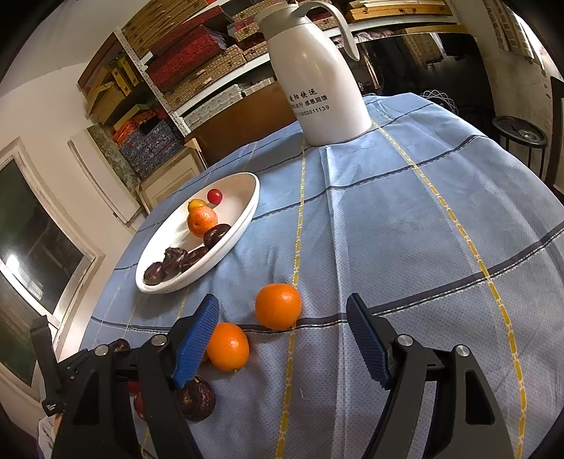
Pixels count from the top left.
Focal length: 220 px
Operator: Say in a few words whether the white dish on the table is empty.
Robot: No, it holds fruit.
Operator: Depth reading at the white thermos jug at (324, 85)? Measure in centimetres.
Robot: 28.8 centimetres
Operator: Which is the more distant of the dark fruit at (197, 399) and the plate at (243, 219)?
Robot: the plate
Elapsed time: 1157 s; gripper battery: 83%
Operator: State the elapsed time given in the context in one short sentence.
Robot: The elapsed time is 1157 s.
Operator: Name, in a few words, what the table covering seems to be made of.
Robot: Blue fabric
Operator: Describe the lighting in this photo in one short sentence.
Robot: The scene is well lit, with enough light to see the table clearly.
